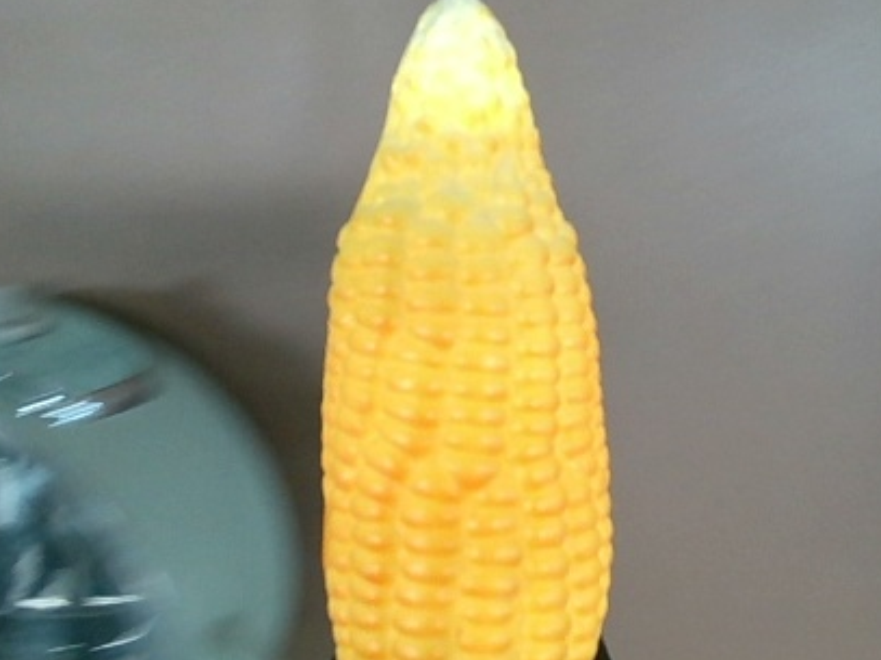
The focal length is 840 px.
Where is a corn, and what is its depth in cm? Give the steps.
Pixel: (466, 440)
Endpoints: (323, 419), (602, 419)
Apparent size = 602 - 323 = 279 px
Actual size ≈ 4.0 cm
Depth = focal length · actual size / apparent size = 840 · 4.0 / 279 = 12.0 cm
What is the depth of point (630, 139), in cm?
37.2
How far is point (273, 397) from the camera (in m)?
0.406
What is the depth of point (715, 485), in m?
0.403
